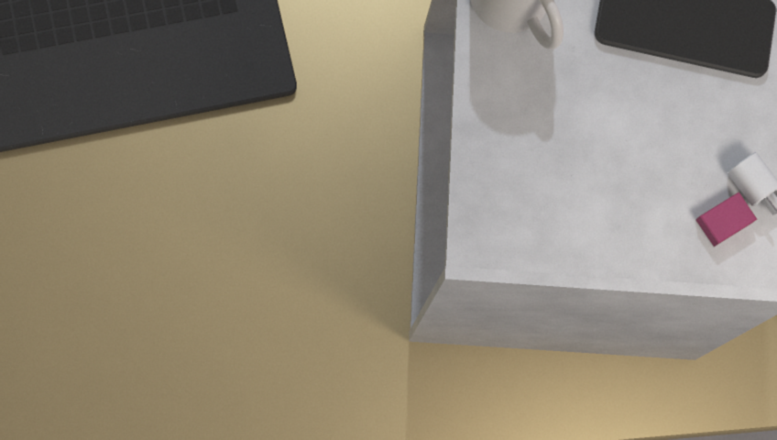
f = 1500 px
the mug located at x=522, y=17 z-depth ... 1.2 meters
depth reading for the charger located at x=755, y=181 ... 1.2 meters
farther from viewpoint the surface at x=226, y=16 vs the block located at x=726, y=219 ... the surface at x=226, y=16
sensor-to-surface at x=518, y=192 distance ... 1.2 meters
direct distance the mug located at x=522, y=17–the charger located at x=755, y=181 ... 0.2 meters
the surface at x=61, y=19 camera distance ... 1.5 meters
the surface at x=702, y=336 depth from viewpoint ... 1.4 meters
